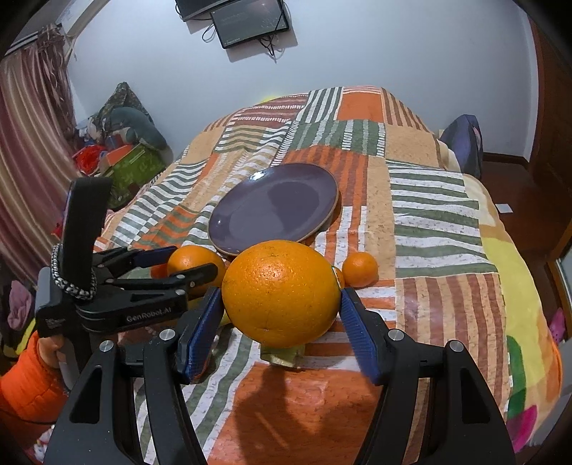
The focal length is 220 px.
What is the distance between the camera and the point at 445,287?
16.0 cm

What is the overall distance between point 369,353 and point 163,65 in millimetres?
1702

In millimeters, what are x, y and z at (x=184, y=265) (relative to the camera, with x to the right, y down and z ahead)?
(-96, 28, 207)

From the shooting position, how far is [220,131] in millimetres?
543

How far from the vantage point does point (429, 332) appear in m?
0.14

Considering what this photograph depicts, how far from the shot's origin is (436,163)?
0.34 m

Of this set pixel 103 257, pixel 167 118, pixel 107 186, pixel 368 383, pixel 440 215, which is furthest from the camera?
pixel 167 118

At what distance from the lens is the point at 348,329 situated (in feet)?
0.31

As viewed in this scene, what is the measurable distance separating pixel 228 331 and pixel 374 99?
624 millimetres

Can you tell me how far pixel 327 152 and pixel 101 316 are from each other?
0.41 meters

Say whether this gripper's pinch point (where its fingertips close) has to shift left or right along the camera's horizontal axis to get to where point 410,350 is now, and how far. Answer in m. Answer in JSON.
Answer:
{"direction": "right", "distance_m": 0.046}

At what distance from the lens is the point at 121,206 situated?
53.42 inches

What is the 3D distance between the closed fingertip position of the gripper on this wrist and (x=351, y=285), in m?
0.09

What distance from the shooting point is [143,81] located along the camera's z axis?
1056 mm

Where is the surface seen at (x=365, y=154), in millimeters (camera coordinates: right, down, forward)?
(166, -158, 382)

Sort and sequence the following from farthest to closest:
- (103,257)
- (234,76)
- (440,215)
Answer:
(234,76), (440,215), (103,257)

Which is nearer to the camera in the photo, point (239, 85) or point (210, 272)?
point (210, 272)

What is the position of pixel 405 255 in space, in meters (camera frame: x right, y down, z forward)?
(0.129, 0.019, 0.200)

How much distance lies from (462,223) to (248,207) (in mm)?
298

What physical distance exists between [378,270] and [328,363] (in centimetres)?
10.3

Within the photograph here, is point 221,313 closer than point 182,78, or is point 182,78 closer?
point 221,313

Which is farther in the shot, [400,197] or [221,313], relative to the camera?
[400,197]

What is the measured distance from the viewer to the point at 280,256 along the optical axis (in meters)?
0.11

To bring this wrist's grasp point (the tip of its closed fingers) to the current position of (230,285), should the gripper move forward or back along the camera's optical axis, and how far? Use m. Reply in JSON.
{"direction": "back", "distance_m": 0.022}

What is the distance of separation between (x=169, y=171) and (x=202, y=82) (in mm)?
1015

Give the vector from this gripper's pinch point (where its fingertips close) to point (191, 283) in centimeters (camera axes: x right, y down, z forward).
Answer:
(-7.5, 0.2, 4.3)

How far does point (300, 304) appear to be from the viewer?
97mm
